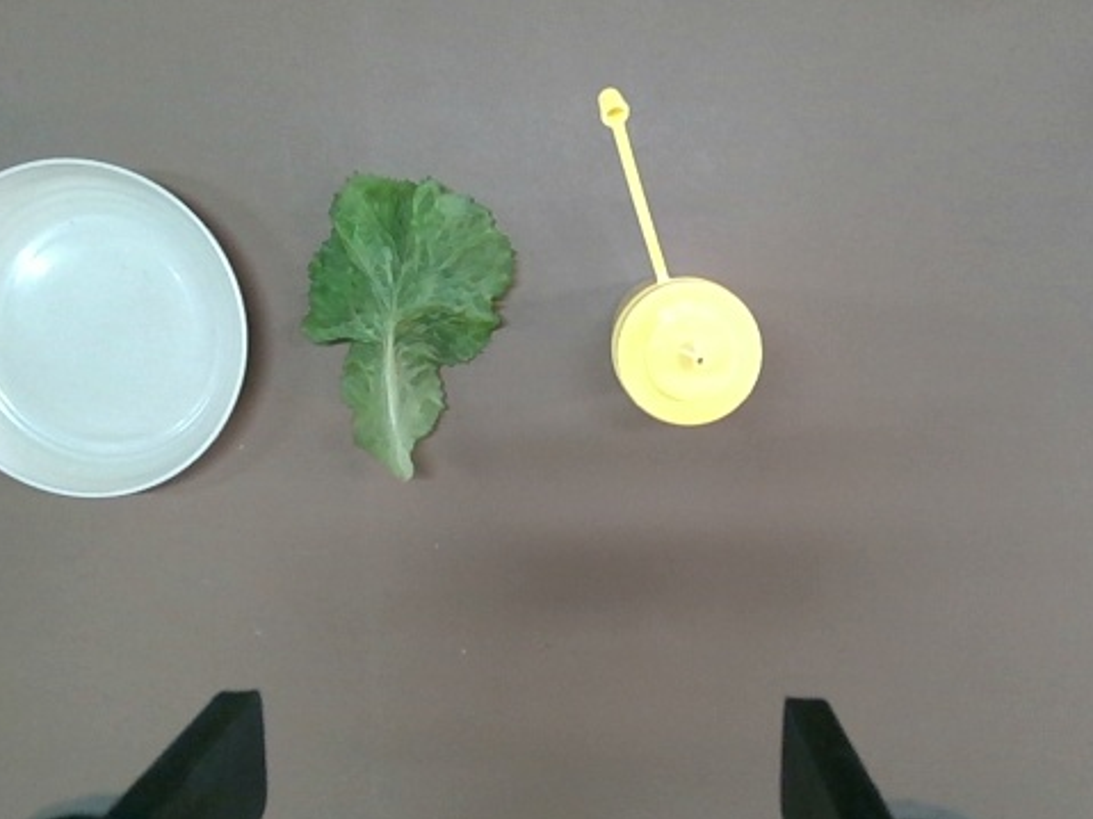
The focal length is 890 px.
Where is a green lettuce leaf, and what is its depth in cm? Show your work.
Location: (414, 263)
Endpoints: (342, 391), (456, 194)
Apparent span = sqrt((456 - 342)^2 + (391 - 194)^2) = 228 px
Actual span ≈ 13.6 cm
Depth = focal length * actual span / apparent span = 890 * 13.6 / 228 = 53.1 cm
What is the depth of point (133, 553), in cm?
55.4
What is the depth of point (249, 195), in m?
0.525
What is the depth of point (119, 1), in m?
0.512
